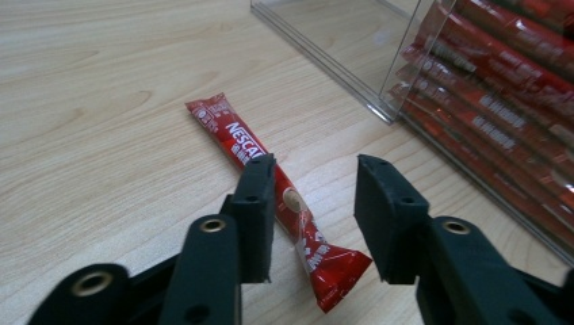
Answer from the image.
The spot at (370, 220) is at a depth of 9 centimetres.
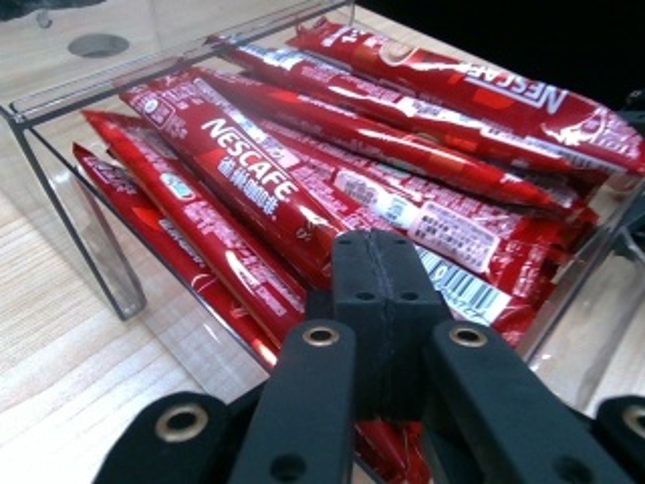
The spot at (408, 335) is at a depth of 8 centimetres.
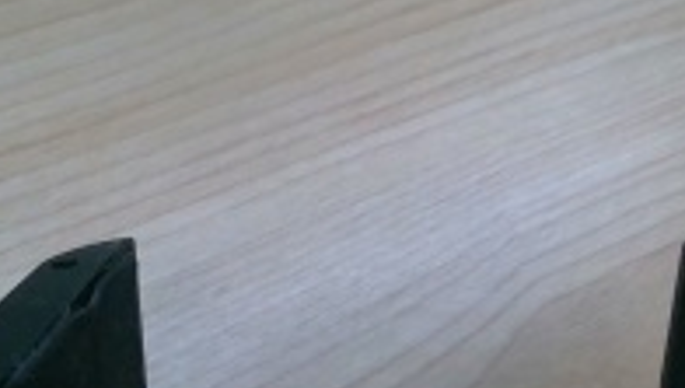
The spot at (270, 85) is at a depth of 15 centimetres.
